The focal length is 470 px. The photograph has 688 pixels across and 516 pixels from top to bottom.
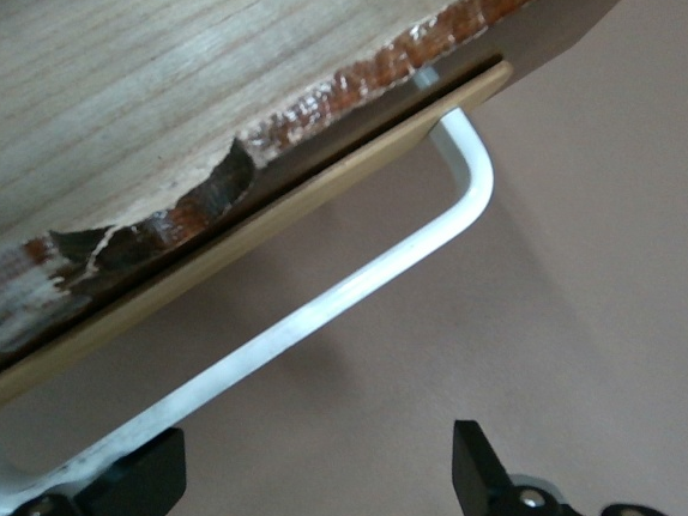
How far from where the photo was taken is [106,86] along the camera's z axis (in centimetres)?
16.7

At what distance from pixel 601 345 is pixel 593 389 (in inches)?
1.08

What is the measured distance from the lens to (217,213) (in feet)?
0.331

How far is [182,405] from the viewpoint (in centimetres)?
12.3

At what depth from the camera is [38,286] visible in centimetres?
9.4

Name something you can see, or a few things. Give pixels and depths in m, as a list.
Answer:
- handle (318,314): 0.128 m

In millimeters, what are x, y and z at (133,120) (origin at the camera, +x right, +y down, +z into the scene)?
(-75, -49, 166)

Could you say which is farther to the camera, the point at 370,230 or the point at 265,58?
the point at 370,230

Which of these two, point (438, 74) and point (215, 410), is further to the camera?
point (215, 410)

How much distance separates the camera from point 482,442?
0.131 metres

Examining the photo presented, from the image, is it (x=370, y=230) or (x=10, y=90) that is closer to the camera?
(x=10, y=90)

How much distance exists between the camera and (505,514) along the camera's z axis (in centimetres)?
9.8

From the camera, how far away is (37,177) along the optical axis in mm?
163

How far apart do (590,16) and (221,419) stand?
253 mm

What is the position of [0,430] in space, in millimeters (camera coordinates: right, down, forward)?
(-192, 96, 255)

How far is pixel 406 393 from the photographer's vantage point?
27.2 centimetres

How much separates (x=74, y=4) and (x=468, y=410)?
0.270 metres

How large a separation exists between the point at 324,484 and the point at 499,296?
152 millimetres
